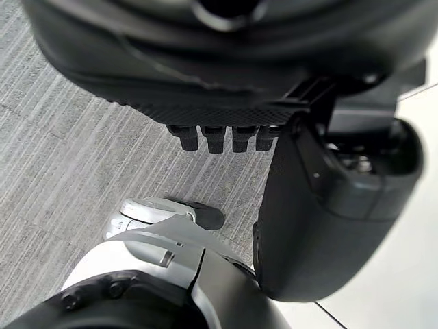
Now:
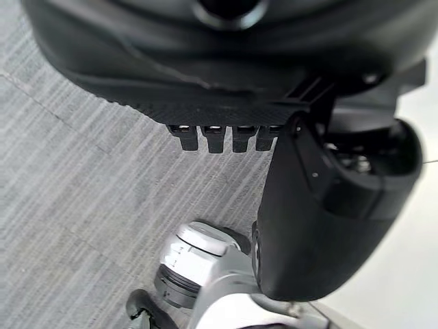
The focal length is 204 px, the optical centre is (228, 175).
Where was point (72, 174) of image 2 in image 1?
[26, 164]
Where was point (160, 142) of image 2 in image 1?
[117, 121]
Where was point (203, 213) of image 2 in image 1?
[172, 190]
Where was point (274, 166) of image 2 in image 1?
on the gripper
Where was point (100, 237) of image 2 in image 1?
[66, 226]
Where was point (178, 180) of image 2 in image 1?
[142, 160]
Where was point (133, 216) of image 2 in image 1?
[97, 201]
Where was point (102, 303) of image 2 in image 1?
hidden
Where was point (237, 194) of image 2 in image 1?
[205, 168]
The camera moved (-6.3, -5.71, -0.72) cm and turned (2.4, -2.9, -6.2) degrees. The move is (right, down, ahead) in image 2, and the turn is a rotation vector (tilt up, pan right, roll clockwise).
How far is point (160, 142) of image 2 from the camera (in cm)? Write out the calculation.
In image 1: (117, 121)
Lens distortion: small
Without the rotation = (117, 121) rotated by (-2.4, 2.9, 6.2) degrees = (137, 121)
Shift in x = 137 - 160 = -23 px
Pixels from centre = 137 - 228 = -91 px
Depth = (focal length * move right - pixels from centre * move ahead) / shift = (204 * (-6.3) - (-91) * (-0.72)) / (-23) = (-1285.2 - 65.52) / (-23) = -1350.72 / (-23) = 58.7 cm
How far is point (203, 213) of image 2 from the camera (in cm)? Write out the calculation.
In image 1: (172, 190)
Lens distortion: small
Without the rotation = (172, 190) rotated by (-2.4, 2.9, 6.2) degrees = (181, 193)
Shift in x = 181 - 203 = -22 px
Pixels from centre = 181 - 228 = -47 px
Depth = (focal length * move right - pixels from centre * move ahead) / shift = (204 * (-6.3) - (-47) * (-0.72)) / (-22) = (-1285.2 - 33.84) / (-22) = -1319.04 / (-22) = 60.0 cm
